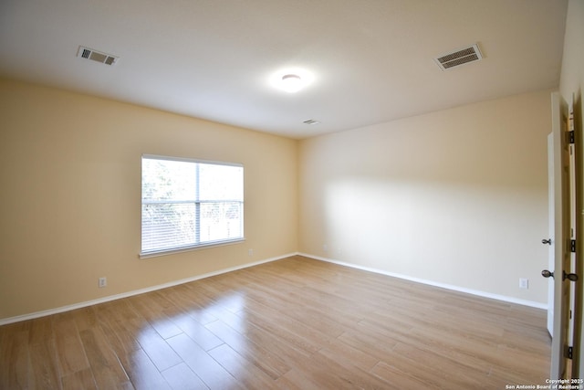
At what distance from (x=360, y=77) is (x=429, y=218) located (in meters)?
2.60

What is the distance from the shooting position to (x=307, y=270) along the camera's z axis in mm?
4906

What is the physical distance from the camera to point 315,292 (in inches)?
150

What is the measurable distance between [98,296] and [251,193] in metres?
2.91

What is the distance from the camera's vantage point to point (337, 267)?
203 inches

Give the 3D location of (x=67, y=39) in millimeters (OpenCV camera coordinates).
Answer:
(-1904, -1319, 2172)

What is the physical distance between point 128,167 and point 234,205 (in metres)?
1.90

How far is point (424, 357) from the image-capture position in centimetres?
228

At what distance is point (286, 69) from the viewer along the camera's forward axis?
2.71 m

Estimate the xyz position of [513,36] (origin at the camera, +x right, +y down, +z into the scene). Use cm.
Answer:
(184, -132, 213)

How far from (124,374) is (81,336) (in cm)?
95

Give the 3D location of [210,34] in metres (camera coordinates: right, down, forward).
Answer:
(-0.68, -1.33, 2.11)

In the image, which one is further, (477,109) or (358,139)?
(358,139)

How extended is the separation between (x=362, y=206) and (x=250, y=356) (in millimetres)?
3457

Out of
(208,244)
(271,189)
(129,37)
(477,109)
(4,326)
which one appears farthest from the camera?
(271,189)

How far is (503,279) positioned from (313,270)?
2.87 m

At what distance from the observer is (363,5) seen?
179cm

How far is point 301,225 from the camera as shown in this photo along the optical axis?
6.17 metres

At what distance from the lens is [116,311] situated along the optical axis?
3.16 m

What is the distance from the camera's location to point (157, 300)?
3.51m

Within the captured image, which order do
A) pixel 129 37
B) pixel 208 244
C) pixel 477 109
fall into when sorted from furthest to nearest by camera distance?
pixel 208 244 > pixel 477 109 > pixel 129 37

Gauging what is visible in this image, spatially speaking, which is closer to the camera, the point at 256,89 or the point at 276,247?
the point at 256,89

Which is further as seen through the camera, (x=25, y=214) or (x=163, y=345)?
(x=25, y=214)
